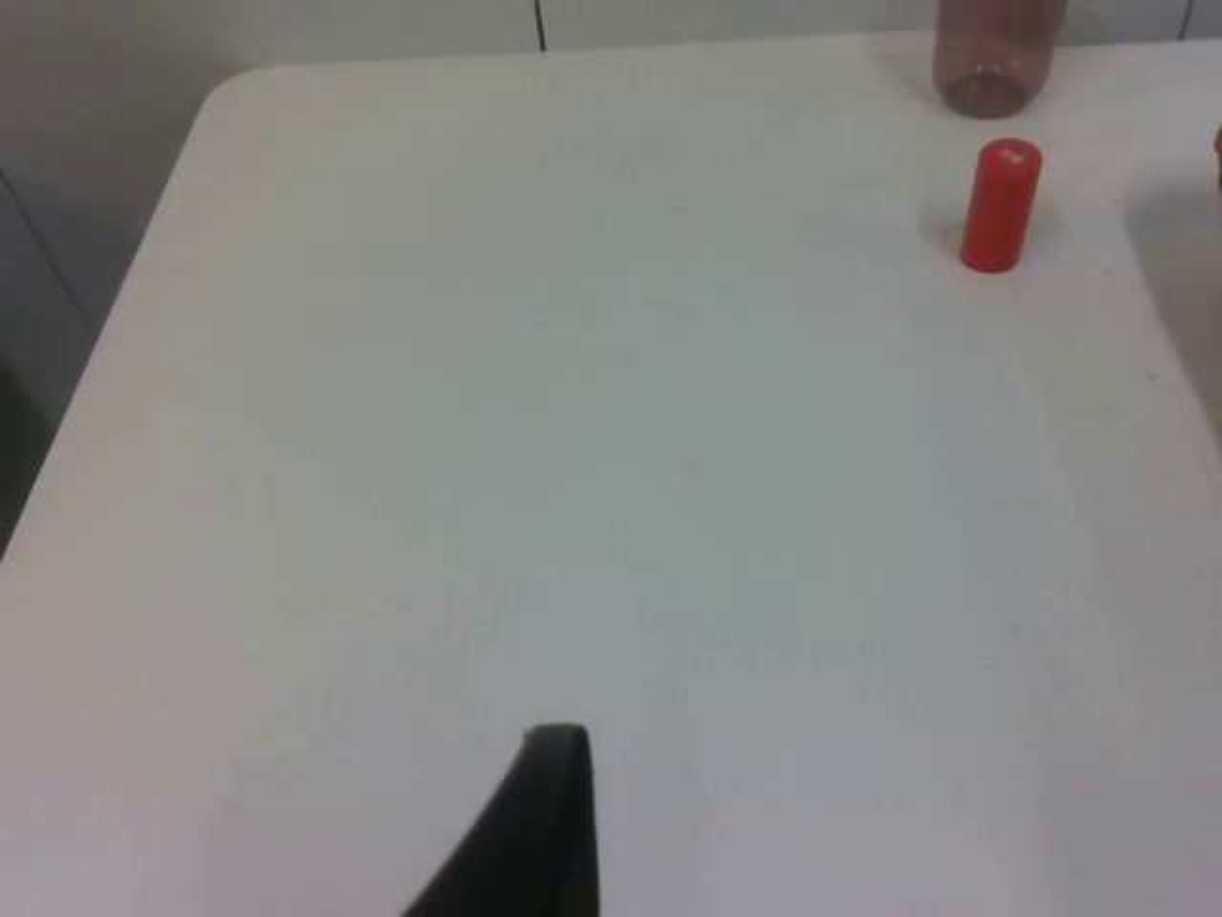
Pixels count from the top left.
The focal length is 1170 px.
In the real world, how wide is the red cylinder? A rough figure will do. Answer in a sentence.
To grasp the red cylinder, the gripper must open about 3 cm.

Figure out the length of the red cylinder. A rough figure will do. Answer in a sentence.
The physical length of the red cylinder comes to roughly 7 cm.

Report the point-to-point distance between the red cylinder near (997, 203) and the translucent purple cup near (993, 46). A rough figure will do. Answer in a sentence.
A string stretched from the red cylinder to the translucent purple cup would measure 14 cm.

